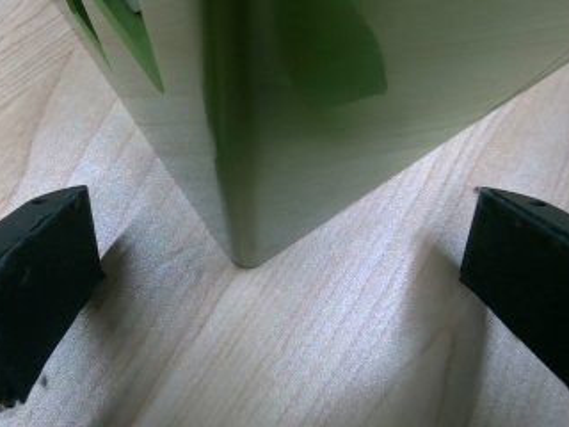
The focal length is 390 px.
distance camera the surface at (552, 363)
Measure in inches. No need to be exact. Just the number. 3
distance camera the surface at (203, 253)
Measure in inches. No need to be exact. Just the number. 4
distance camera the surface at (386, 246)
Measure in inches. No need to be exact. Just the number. 4
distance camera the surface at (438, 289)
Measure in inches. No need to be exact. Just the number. 4
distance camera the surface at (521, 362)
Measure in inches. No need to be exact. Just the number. 4
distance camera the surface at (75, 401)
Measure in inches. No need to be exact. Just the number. 3
